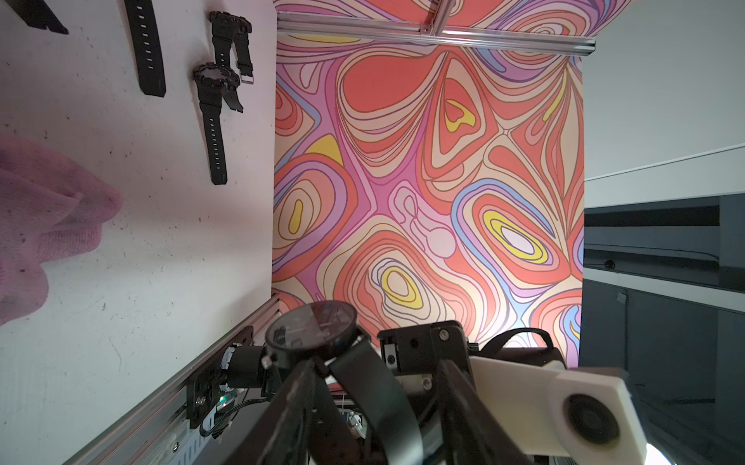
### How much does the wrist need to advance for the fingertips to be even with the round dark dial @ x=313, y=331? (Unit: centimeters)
1.4 centimeters more.

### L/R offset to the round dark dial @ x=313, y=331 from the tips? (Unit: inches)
Looks like 1.0 inches to the left.

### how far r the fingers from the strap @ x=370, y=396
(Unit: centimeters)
It measures 0.6 centimeters.

